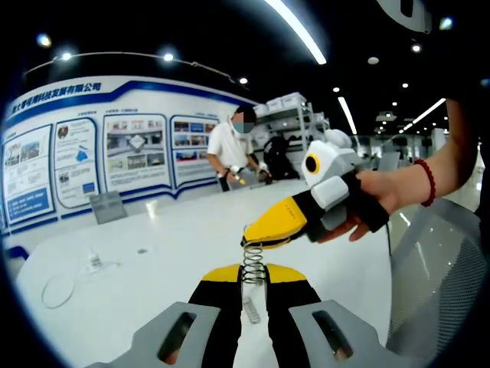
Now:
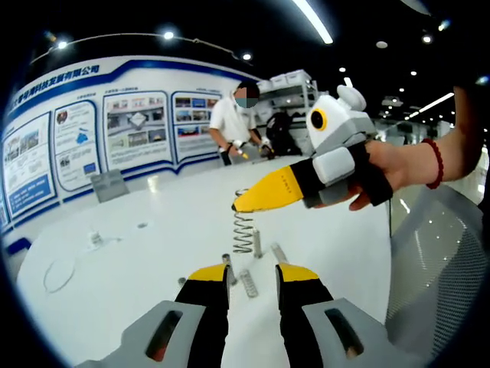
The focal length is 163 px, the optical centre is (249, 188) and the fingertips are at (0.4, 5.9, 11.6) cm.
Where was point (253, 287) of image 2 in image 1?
[255, 314]
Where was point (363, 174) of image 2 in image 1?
[358, 204]
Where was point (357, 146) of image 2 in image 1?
[349, 175]
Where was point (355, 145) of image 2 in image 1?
[346, 174]
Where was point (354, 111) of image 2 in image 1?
[342, 149]
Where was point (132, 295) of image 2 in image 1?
[134, 319]
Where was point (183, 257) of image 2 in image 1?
[184, 284]
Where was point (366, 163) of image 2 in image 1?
[359, 190]
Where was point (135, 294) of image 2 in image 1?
[137, 318]
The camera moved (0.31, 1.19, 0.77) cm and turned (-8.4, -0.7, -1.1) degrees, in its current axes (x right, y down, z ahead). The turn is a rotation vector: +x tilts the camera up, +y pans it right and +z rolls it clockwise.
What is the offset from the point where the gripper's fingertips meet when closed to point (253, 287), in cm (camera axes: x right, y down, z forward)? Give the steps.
In image 1: (255, 314)
Lens distortion: too large to triangulate
Estimated depth ≈ 21.0 cm
Right of the camera ≈ 0.6 cm
Down from the camera ≈ 14.8 cm
Offset = (right, down, depth) - fingertips = (0.6, 14.8, 21.0) - (0.4, 5.9, 11.6) = (0.2, 8.9, 9.4) cm
If I closed now, would that point be between the fingertips? no
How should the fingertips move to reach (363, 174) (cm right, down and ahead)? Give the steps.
In image 1: (358, 204)
Lens distortion: too large to triangulate
Estimated depth ≈ 14.7 cm
Right of the camera ≈ 12.5 cm
Down from the camera ≈ -1.5 cm
Offset = (right, down, depth) - fingertips = (12.5, -1.5, 14.7) - (0.4, 5.9, 11.6) = (12.1, -7.4, 3.1) cm
If I closed now, would that point be between the fingertips? no
